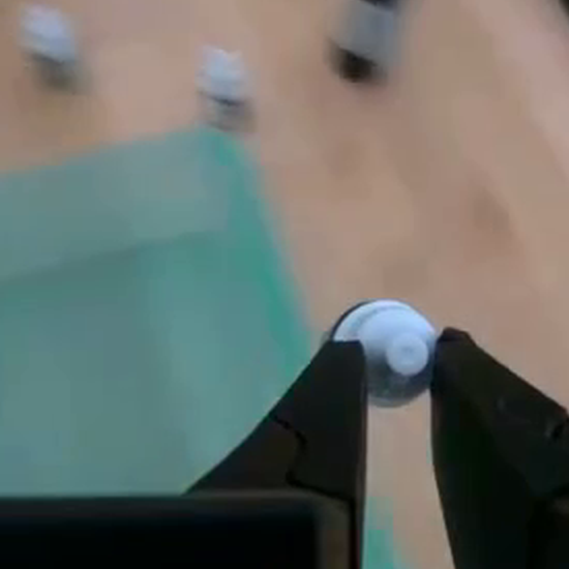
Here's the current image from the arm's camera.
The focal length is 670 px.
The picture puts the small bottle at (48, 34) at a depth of 34 centimeters.
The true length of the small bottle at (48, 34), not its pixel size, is 4 centimeters.
